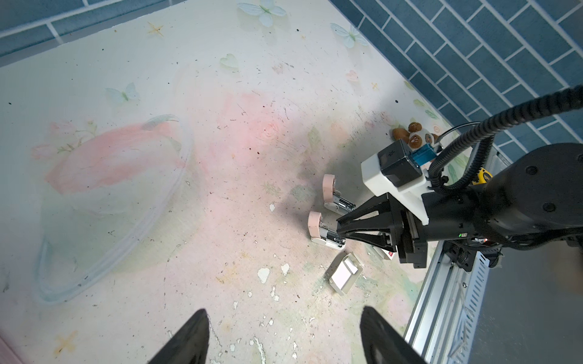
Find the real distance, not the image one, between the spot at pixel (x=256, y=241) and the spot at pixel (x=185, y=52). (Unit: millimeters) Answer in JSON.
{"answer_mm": 354}
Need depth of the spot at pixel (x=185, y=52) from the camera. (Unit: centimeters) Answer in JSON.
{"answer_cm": 38.2}
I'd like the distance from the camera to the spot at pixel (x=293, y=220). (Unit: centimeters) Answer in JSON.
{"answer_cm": 34.8}
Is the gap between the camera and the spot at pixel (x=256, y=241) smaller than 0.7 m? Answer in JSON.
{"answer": true}
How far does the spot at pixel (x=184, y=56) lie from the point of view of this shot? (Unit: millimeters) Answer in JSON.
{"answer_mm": 378}
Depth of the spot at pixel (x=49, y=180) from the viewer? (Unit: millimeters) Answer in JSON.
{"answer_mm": 265}
